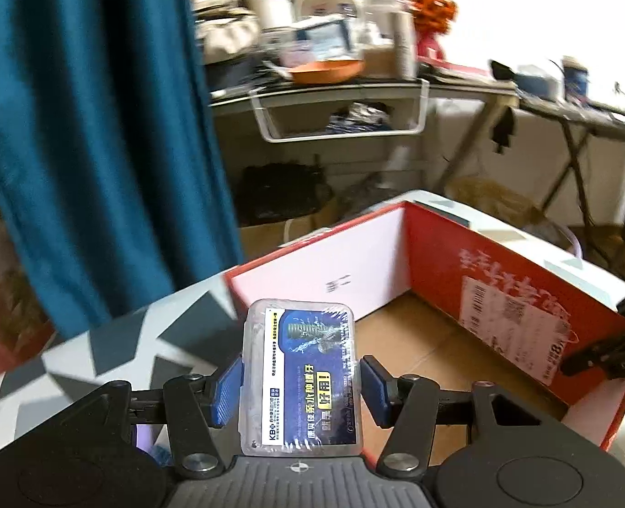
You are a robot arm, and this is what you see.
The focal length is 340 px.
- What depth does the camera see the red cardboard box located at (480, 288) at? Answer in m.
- Roughly 0.315 metres.
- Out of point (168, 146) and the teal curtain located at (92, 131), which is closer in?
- That's the teal curtain located at (92, 131).
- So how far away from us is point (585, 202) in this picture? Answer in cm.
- Its depth is about 114.4 centimetres.
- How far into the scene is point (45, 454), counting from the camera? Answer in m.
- Around 0.046 metres.
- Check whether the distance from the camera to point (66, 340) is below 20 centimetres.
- No.
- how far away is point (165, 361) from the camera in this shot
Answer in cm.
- Looks like 37.5 centimetres.
